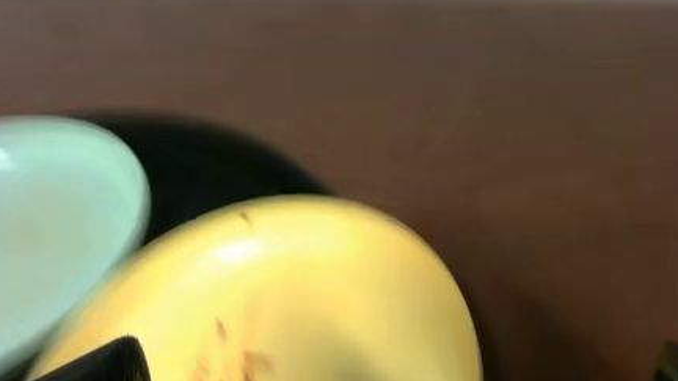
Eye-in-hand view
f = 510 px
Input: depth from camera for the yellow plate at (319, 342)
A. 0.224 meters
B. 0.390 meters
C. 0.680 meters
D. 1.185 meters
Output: A
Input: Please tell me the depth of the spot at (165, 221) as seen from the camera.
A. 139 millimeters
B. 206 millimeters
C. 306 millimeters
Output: C
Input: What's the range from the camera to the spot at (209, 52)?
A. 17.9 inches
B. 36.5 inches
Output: A
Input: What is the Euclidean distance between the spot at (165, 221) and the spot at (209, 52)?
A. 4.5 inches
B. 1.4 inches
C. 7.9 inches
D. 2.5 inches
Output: C
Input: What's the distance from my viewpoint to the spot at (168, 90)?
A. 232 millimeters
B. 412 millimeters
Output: B
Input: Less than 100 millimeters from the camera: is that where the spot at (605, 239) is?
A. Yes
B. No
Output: B
